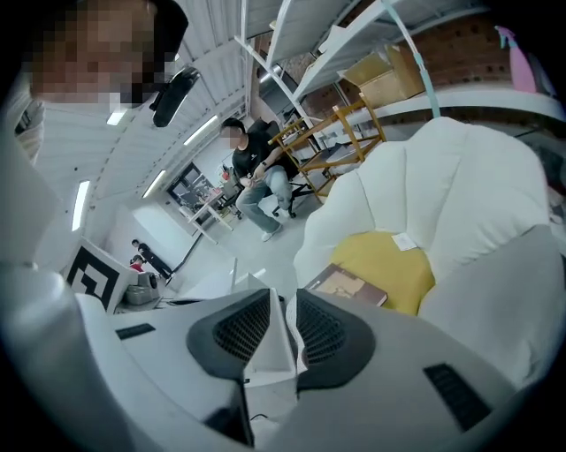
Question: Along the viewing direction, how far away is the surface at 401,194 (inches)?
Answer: Maybe 14.1 in.

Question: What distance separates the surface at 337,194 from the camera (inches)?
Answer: It's roughly 22.7 in from the lens.

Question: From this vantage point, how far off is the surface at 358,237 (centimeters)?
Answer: Roughly 50.5 cm.

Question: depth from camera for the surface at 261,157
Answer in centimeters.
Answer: Depth: 122.9 cm.

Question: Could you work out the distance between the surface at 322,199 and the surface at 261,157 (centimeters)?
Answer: Looks like 71.8 cm.

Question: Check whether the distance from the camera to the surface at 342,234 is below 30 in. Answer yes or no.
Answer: Yes

